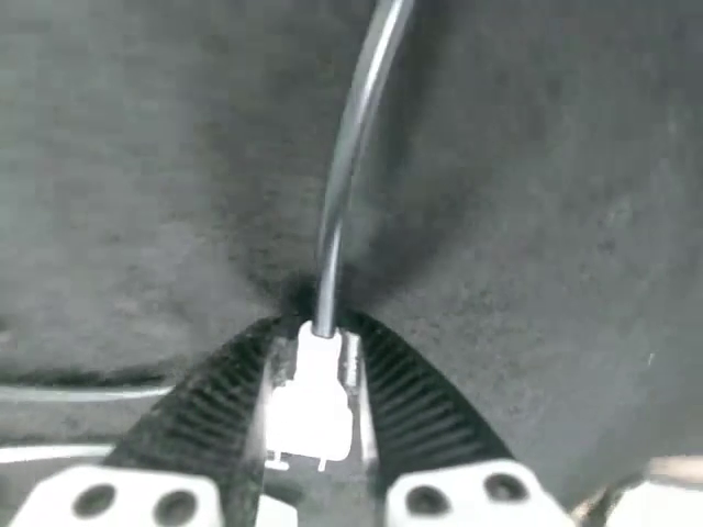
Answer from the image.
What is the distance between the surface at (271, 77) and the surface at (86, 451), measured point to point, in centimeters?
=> approx 12.5 cm
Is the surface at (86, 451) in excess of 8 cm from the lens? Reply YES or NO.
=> YES
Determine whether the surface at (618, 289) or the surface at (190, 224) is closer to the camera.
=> the surface at (190, 224)
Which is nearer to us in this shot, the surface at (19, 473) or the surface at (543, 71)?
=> The surface at (543, 71) is in front.
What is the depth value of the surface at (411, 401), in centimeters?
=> That's 9.6 cm.
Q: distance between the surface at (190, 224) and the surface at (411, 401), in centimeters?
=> Just about 5.6 cm.
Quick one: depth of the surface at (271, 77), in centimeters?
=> Depth: 8.4 cm.
